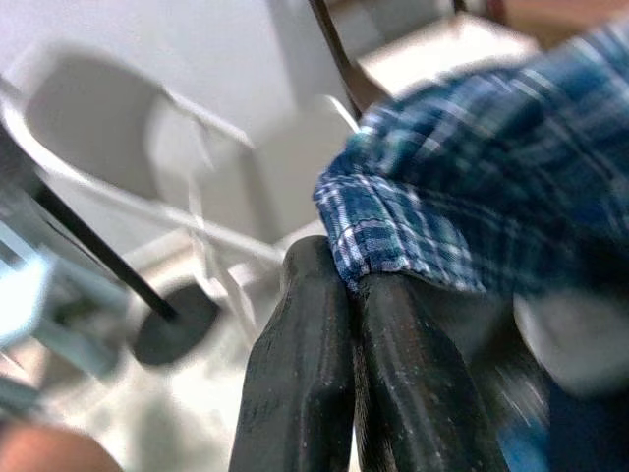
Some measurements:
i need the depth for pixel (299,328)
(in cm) 6.5 cm
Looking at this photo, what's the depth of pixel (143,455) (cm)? 93.5 cm
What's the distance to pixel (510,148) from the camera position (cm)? 10.8 cm
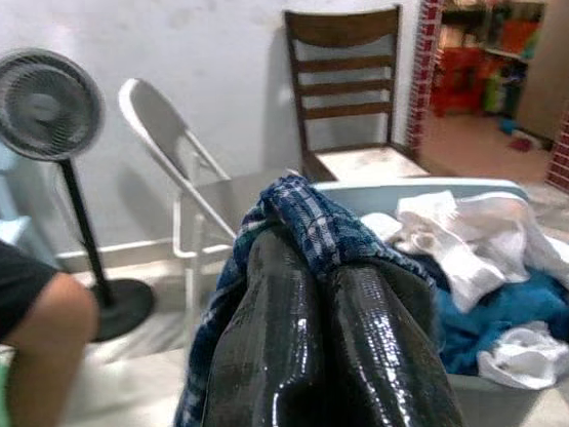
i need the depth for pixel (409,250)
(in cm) 50.2 cm
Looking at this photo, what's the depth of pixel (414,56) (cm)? 152.0 cm
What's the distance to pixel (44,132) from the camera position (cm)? 102.3 cm
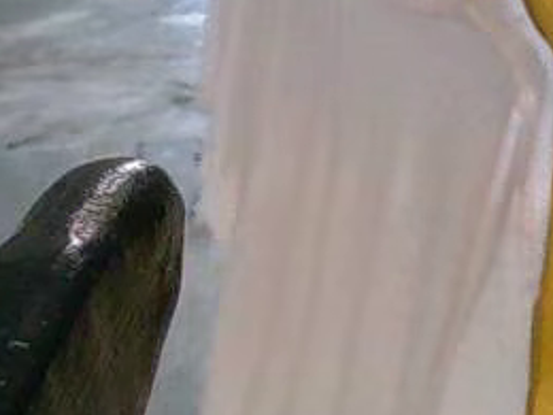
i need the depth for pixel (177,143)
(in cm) 144.0 cm
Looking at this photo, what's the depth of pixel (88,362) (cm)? 7.5 cm
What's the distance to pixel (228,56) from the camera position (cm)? 63.1 cm
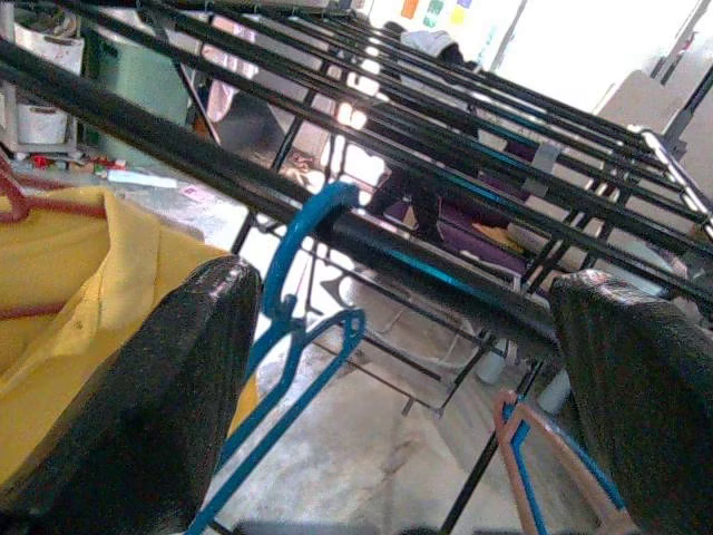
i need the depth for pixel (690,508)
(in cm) 6.1 cm
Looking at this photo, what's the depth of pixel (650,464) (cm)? 6.9 cm
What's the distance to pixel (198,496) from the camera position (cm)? 7.5 cm
